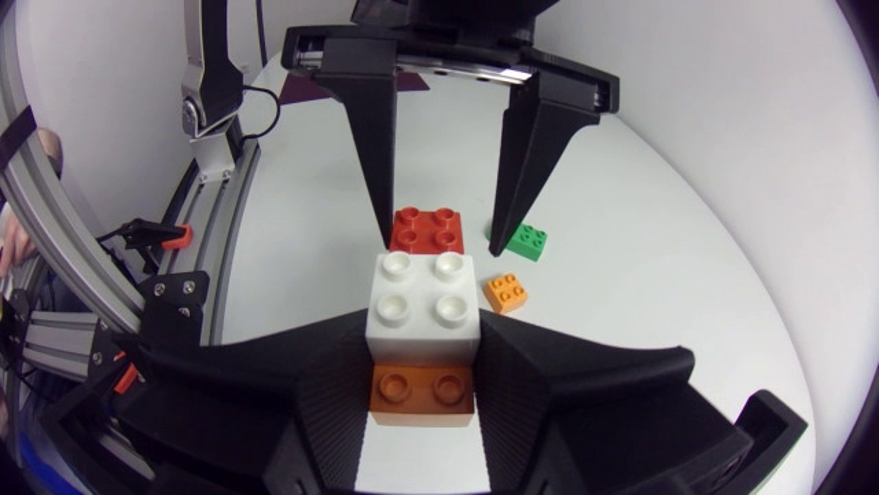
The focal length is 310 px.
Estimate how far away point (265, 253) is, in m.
0.320
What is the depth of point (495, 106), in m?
0.641
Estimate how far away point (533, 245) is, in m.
0.337
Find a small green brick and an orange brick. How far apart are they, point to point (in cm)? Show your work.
Small green brick: pixel (529, 241), depth ≈ 34.0 cm
Orange brick: pixel (507, 292), depth ≈ 28.7 cm
Difference across the image ≈ 6.1 cm
Depth difference = 34.0 - 28.7 = 5.3 cm
Total distance = √(difference across the image² + depth difference²) = √(6.1² + 5.3²) = 8.1 cm
